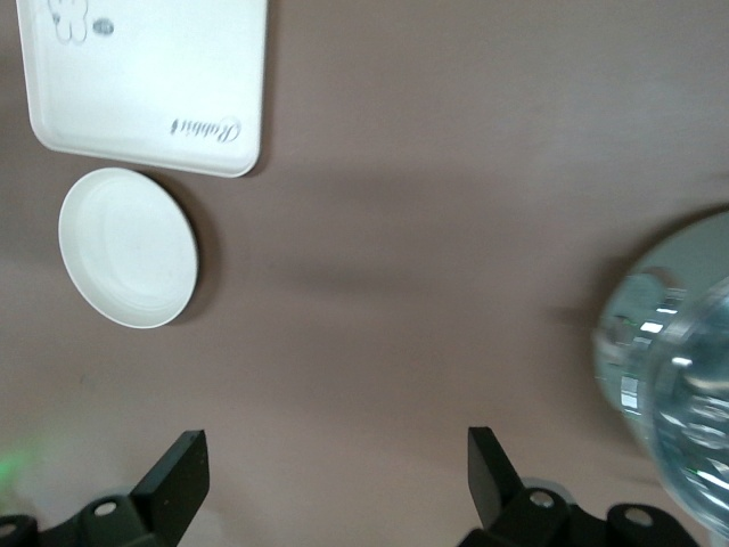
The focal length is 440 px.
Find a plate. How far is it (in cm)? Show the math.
Pixel: (125, 234)
Edges: (81, 178), (174, 317)
Apparent size = √((174 − 81)² + (317 − 178)²) = 167 px
True size ≈ 20.0 cm
Distance = focal length × true size ÷ apparent size = 440 × 20.0 ÷ 167 = 52.7 cm
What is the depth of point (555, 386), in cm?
45.7
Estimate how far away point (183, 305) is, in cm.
53.3
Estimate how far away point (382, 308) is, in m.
0.485
